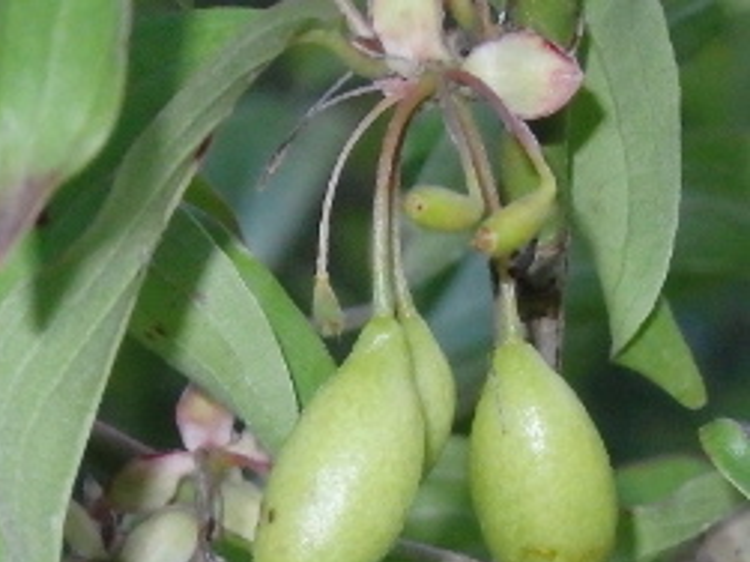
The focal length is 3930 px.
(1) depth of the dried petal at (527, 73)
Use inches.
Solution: 9.0 inches
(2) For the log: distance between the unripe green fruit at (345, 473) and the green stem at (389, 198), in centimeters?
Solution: 1.9 centimeters
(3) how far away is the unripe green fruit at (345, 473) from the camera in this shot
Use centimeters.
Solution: 21.6 centimeters
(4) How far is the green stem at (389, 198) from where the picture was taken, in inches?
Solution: 8.9 inches
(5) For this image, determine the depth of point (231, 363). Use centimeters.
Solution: 23.4 centimeters
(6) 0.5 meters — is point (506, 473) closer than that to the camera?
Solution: yes
